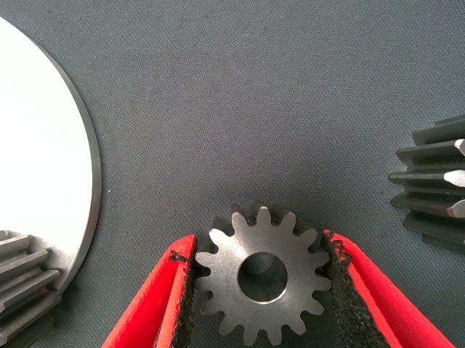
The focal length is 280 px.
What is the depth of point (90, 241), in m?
0.100
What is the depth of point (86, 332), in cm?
10.0
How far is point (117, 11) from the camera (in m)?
0.108
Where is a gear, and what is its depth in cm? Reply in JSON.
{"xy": [260, 300], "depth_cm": 8.1}
